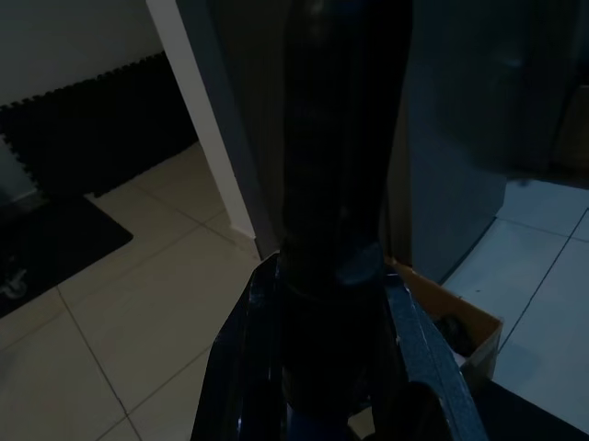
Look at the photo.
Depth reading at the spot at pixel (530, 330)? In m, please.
The camera is 0.820 m from the spot at pixel (530, 330).

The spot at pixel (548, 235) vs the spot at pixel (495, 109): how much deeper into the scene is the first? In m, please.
It's 0.157 m deeper.

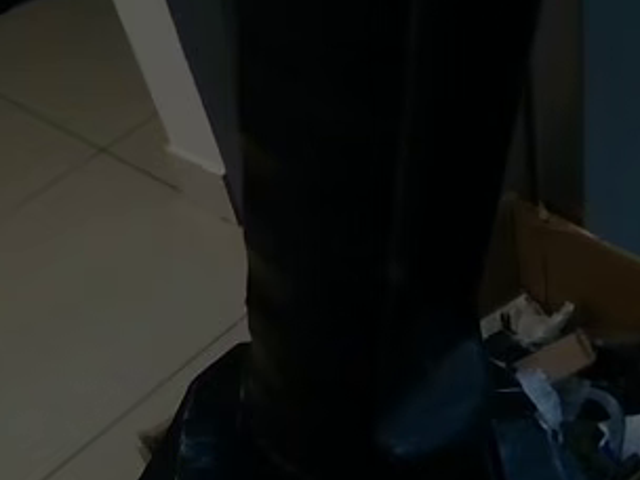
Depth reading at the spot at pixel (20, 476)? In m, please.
The camera is 0.934 m from the spot at pixel (20, 476).

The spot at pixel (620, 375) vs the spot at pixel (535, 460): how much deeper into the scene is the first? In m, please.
It's 0.698 m deeper.

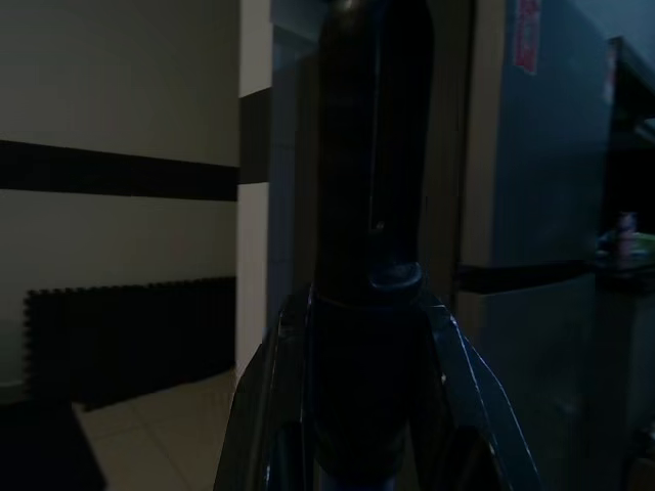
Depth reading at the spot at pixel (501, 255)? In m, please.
The camera is 0.685 m from the spot at pixel (501, 255).

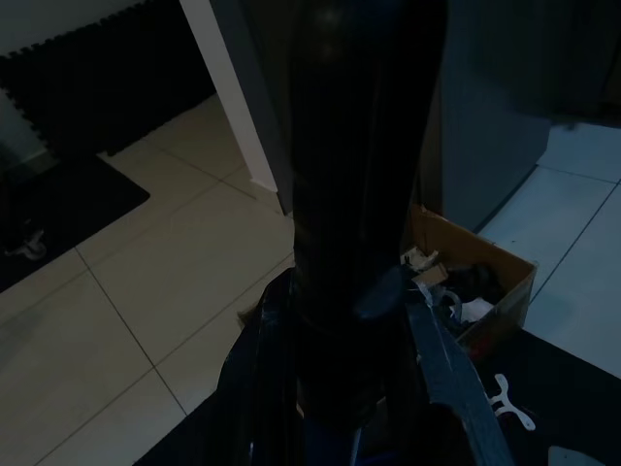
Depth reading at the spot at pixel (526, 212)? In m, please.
The camera is 0.995 m from the spot at pixel (526, 212).

